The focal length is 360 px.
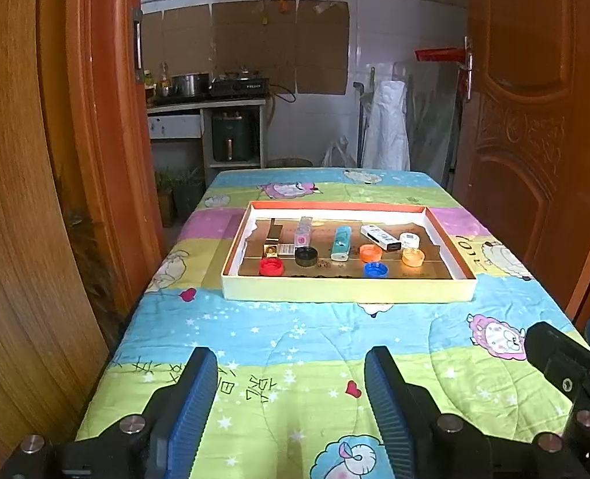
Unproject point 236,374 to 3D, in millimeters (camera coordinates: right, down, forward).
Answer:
(-53, 120, 299)

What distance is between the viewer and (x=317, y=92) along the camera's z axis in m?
2.22

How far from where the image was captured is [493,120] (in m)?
0.98

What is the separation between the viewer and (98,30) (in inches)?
11.04

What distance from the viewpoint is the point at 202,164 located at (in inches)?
83.79

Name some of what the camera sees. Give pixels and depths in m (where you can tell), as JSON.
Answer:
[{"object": "shallow tray", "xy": [348, 290], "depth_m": 0.385}, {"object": "teal box", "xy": [342, 243], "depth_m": 0.485}, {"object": "blue cap", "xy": [374, 269], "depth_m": 0.437}, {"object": "clear bottle", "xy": [303, 231]}, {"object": "small white jar", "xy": [410, 240], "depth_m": 0.495}, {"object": "red cap", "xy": [270, 266], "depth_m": 0.451}]

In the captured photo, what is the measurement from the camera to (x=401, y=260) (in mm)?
468

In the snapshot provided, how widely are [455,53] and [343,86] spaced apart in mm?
901

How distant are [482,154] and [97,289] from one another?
1190 millimetres

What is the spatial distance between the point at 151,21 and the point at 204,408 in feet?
8.51

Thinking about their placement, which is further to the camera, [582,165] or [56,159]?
[582,165]

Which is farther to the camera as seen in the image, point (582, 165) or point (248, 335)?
point (582, 165)

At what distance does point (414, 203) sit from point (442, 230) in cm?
19.3

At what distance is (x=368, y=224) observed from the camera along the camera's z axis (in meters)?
0.58

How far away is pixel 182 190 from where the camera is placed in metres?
2.05

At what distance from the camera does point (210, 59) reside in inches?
82.51

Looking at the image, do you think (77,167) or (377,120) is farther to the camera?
(377,120)

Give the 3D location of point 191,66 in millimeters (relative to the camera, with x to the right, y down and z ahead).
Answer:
(-684, -1174, 2110)
